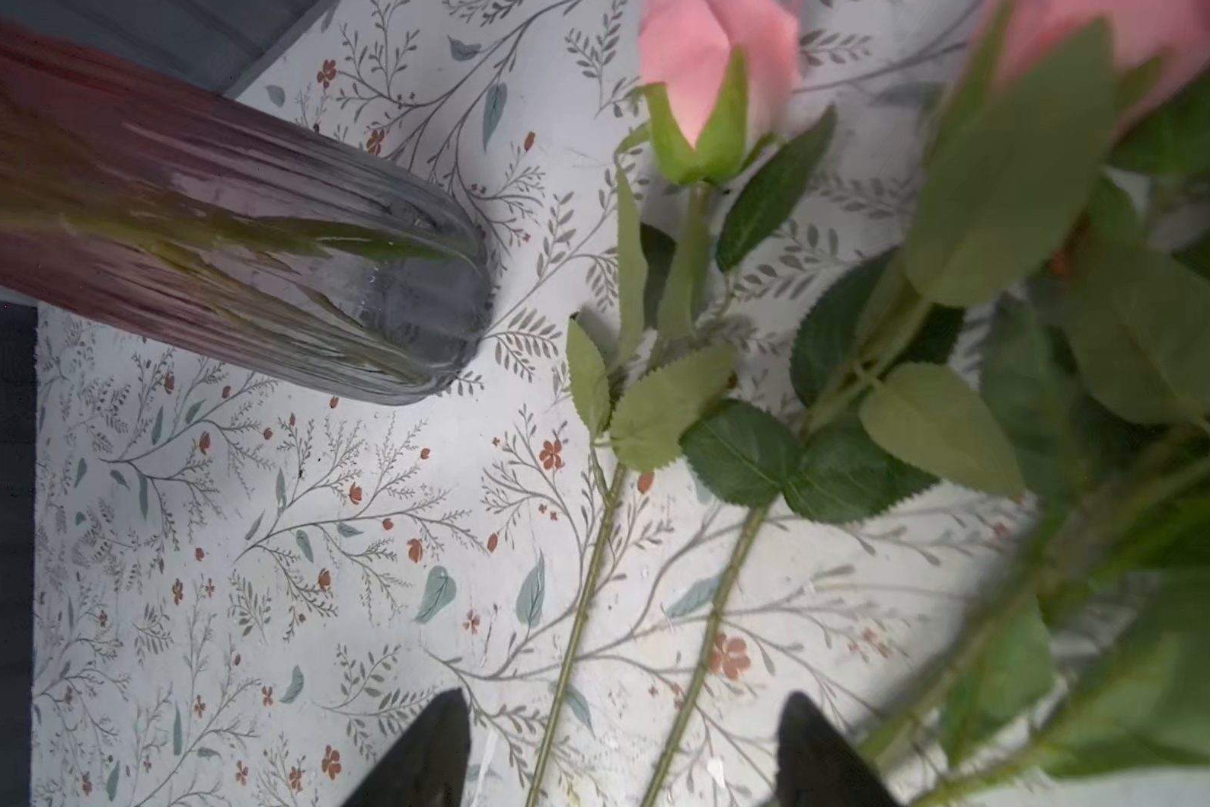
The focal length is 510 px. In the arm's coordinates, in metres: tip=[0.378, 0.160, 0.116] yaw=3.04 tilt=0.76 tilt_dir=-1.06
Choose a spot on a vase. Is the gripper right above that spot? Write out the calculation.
Vase: at (113, 190)
Where the gripper would land: (754, 612)
Error right in the image ≈ -0.134 m
Error up in the image ≈ 0.117 m
Image right, in the arm's axes = (cos(yaw), sin(yaw)) = (cos(3.04), sin(3.04)) = (-0.995, 0.101)
Image up, in the arm's axes = (-sin(yaw), cos(yaw)) = (-0.101, -0.995)
Move = error right × image right + error up × image up = -0.134 × (-0.995, 0.101) + 0.117 × (-0.101, -0.995) = (0.122, -0.130) m
Goal = tip + move = (0.378, 0.160) + (0.122, -0.130) = (0.500, 0.030) m
Distance to move = √(0.122² + (-0.130)²) = 0.178 m
Lined up (within 0.02 m)? 0.178 ≥ 0.02, so no
